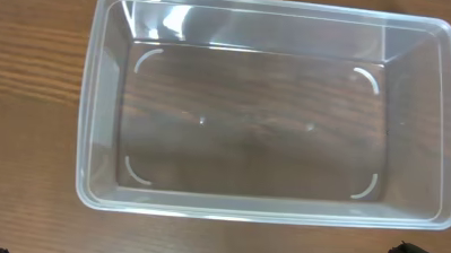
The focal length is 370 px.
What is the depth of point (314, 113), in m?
0.409
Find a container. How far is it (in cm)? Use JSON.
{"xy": [271, 107], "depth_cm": 40.6}
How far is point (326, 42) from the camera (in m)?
0.380
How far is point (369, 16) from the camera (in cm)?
32.2
